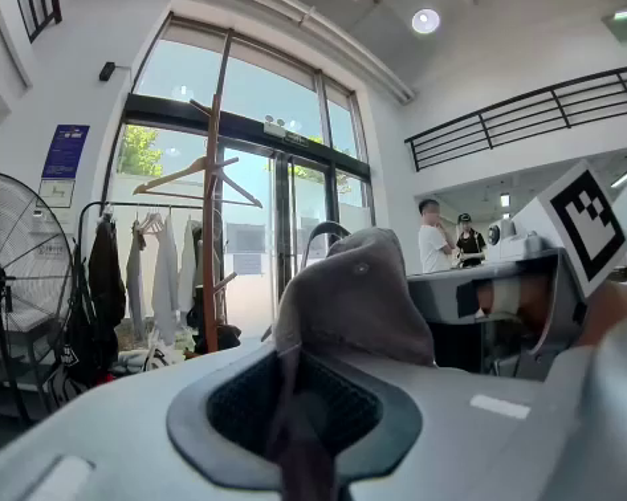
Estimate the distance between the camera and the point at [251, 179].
Approx. 200 centimetres
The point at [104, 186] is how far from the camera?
Approx. 103 centimetres
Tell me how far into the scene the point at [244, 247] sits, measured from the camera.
Approx. 190 centimetres
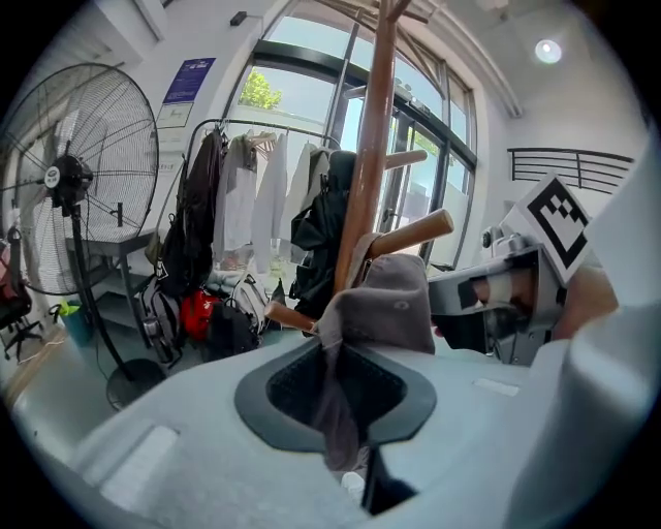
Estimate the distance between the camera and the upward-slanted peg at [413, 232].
Approx. 10 centimetres
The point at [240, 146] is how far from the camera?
Approx. 64 centimetres
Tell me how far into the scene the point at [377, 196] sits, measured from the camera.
Approx. 15 centimetres
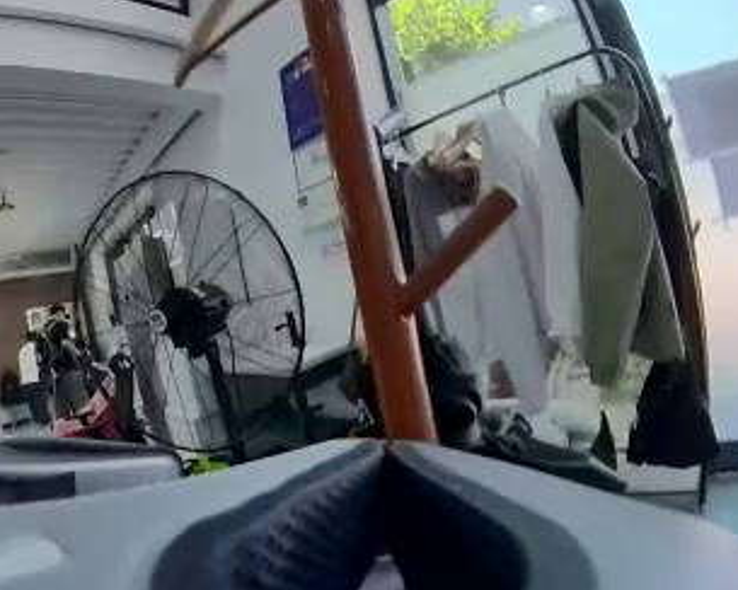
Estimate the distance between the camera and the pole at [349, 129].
Approx. 21 centimetres
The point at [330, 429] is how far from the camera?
Approx. 147 centimetres
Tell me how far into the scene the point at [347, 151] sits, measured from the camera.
Approx. 22 centimetres
